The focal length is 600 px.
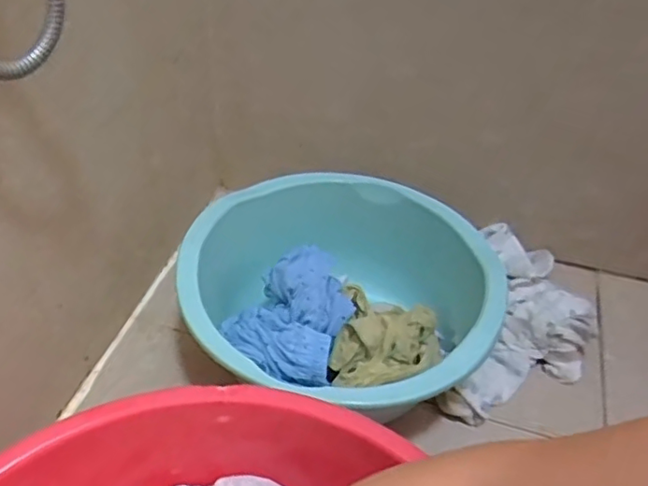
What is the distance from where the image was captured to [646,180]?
876 millimetres

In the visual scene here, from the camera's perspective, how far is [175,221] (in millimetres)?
891

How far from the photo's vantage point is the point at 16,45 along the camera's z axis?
0.49m

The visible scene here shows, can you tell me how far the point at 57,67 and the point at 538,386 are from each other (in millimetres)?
675

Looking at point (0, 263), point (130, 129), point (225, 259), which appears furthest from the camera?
point (225, 259)

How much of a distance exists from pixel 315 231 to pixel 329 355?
0.24 meters

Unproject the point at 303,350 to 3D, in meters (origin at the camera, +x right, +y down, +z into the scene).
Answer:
(-0.023, 0.119, 0.663)

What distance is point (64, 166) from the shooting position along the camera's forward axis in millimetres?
618

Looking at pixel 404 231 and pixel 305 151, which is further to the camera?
pixel 305 151

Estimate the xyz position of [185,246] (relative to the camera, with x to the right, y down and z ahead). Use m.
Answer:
(-0.167, 0.004, 0.710)

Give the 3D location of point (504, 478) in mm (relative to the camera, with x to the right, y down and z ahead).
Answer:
(104, 136, 349)

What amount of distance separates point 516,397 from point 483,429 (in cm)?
6.4

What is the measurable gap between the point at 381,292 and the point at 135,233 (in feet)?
1.17

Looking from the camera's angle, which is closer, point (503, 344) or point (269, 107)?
point (503, 344)

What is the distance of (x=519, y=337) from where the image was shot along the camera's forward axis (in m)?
0.81

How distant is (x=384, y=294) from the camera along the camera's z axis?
2.862ft

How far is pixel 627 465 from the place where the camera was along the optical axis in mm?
302

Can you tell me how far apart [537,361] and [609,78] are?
37.4 centimetres

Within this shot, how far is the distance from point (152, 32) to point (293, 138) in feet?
0.95

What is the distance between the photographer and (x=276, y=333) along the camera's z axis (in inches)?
26.44

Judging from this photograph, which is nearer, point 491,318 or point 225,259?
point 491,318

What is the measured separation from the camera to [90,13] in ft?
1.98

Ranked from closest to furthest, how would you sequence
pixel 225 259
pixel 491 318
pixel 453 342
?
pixel 491 318 < pixel 453 342 < pixel 225 259
